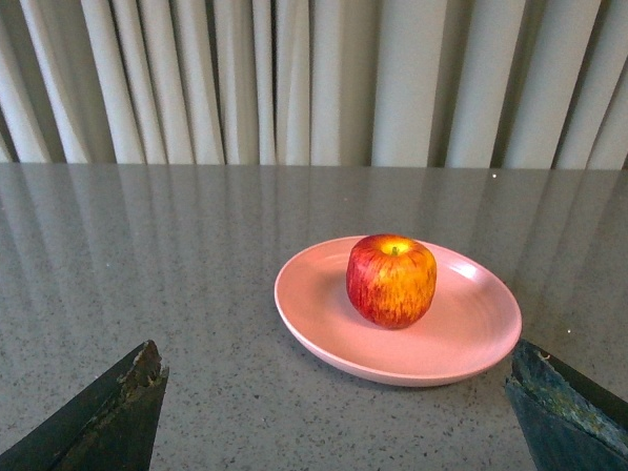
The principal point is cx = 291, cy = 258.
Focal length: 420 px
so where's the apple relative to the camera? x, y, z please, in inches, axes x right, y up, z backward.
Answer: [2.9, -0.6, -12.0]
